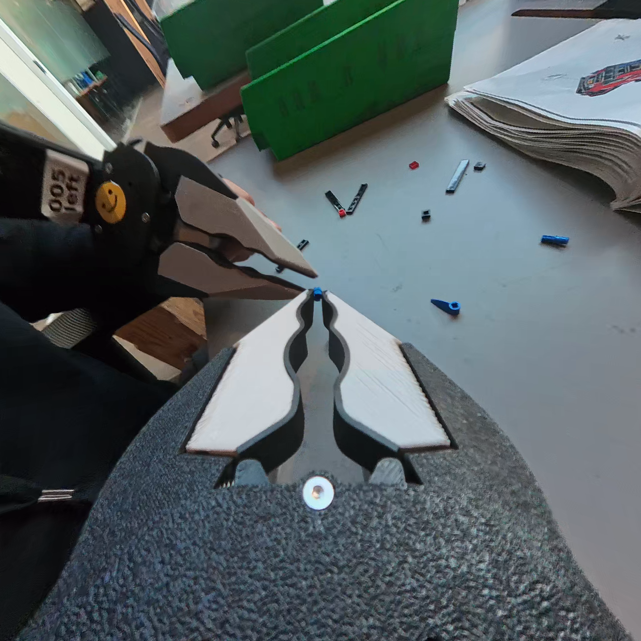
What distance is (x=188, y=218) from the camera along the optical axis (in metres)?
0.166

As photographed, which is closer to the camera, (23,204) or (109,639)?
(109,639)

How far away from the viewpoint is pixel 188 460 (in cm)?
6.1

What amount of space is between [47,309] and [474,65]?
0.644m

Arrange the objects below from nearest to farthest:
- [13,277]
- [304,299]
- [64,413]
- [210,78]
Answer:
1. [304,299]
2. [64,413]
3. [13,277]
4. [210,78]

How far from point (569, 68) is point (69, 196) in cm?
46.7

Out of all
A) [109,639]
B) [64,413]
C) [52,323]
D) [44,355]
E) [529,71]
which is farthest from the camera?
[52,323]

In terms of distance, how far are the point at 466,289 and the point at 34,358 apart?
356 mm

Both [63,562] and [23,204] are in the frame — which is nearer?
[23,204]

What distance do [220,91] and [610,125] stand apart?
0.564 m

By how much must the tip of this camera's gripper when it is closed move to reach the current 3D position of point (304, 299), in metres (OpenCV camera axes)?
(-0.007, 0.004, -0.028)

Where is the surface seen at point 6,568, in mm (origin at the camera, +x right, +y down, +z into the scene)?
(-170, 134, 146)

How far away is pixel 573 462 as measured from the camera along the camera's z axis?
13.5 centimetres

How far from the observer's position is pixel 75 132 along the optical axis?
3450 millimetres

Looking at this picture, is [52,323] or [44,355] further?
[52,323]

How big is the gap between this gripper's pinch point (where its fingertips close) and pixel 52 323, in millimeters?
473

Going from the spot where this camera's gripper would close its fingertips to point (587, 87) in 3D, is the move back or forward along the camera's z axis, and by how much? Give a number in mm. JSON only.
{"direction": "forward", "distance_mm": 84}

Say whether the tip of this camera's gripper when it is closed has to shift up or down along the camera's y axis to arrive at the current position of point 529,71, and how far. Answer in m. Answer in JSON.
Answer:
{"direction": "up", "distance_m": 0.279}

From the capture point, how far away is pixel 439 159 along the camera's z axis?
0.297m

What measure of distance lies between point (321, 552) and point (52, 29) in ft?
23.679

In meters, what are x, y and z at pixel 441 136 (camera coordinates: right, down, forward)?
(0.143, -0.218, 0.318)

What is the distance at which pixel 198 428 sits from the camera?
0.067 metres

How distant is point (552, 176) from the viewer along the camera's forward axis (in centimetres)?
23.2

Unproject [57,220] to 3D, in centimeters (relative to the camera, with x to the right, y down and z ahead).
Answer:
(-15.9, -6.0, 16.2)

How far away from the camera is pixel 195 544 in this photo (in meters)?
0.045

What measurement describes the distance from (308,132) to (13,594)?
0.516 m

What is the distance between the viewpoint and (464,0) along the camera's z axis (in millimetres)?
518
